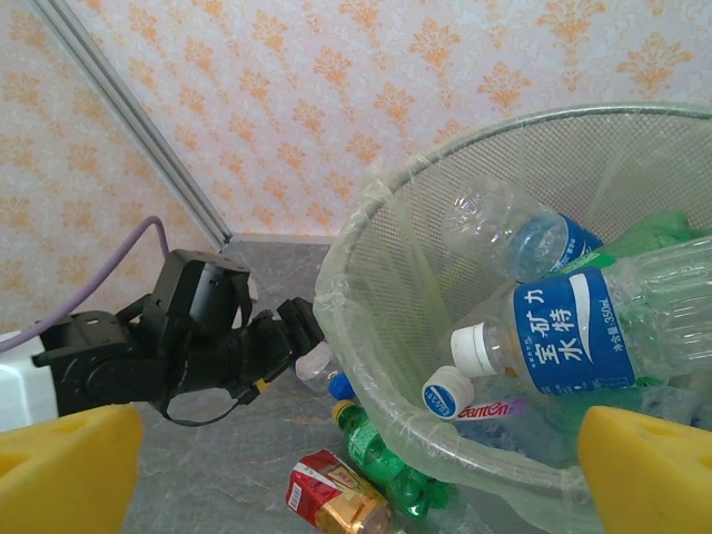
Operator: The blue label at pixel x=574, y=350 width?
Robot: About 0.045 metres.
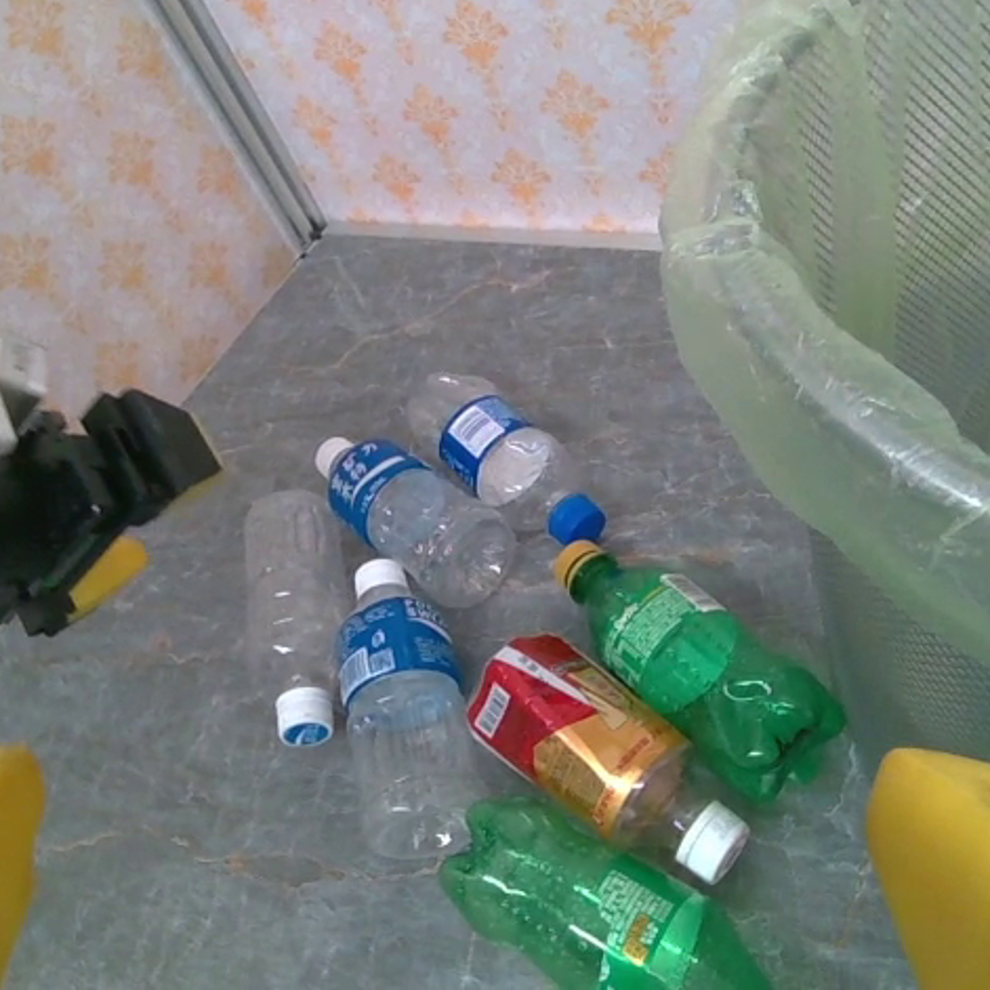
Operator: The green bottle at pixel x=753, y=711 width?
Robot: About 0.055 metres.
